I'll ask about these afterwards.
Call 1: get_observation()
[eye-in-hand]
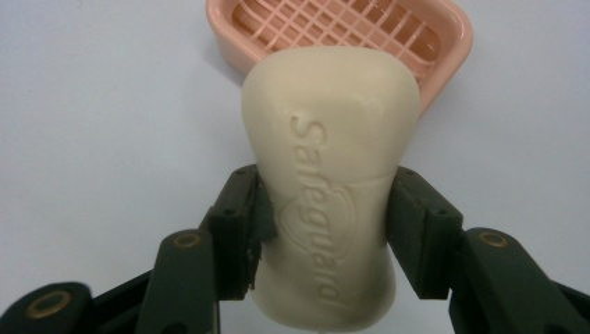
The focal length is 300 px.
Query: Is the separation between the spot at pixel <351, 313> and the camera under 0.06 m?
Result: No
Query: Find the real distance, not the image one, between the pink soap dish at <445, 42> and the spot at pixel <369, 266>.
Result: 0.125 m
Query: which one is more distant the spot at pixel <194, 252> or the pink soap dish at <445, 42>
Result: The pink soap dish at <445, 42>
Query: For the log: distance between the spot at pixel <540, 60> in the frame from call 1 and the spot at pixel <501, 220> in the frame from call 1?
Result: 0.099 m
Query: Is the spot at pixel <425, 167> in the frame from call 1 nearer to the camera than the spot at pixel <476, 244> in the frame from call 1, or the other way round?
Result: The spot at pixel <476, 244> in the frame from call 1
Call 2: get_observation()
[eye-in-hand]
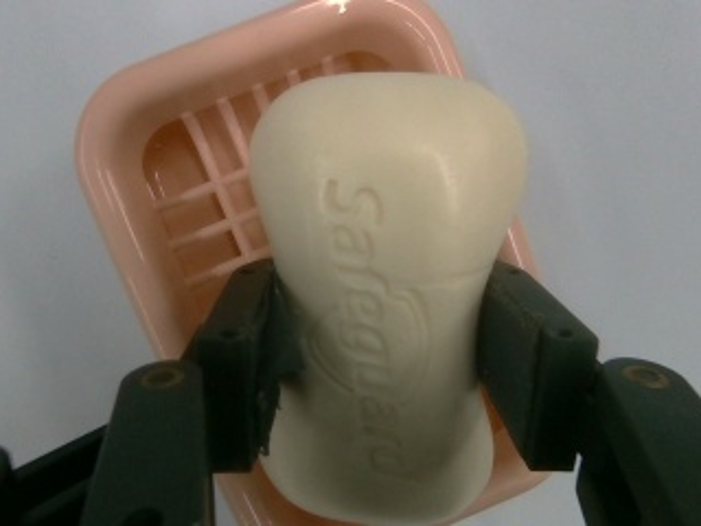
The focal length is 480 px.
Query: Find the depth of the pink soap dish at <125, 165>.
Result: 0.101 m
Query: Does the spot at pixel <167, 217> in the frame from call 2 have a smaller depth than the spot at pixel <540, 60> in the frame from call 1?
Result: Yes
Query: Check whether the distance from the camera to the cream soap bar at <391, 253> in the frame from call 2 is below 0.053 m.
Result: No
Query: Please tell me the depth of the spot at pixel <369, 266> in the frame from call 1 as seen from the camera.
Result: 0.089 m
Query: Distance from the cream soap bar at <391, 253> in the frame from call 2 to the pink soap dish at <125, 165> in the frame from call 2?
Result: 0.063 m
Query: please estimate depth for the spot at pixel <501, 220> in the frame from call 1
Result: 0.173 m
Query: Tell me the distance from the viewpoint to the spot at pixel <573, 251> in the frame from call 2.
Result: 0.146 m
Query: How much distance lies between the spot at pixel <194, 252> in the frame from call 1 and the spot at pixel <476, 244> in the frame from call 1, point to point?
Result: 0.061 m
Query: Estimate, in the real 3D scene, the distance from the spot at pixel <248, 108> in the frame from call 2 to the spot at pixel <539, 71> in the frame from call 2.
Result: 0.084 m
